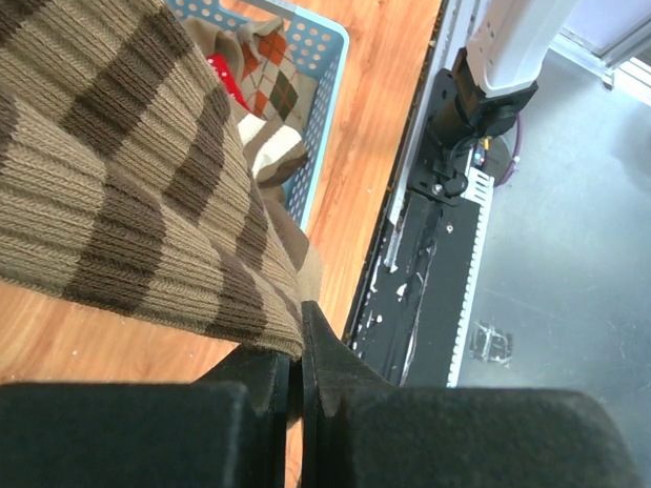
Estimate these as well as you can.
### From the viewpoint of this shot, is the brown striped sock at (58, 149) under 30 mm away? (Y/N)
N

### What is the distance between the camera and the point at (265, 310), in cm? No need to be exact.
9 cm from the camera.

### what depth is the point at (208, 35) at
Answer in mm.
About 453 mm from the camera.

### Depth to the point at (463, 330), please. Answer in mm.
535 mm.

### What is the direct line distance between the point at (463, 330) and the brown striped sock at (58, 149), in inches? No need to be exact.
~21 in

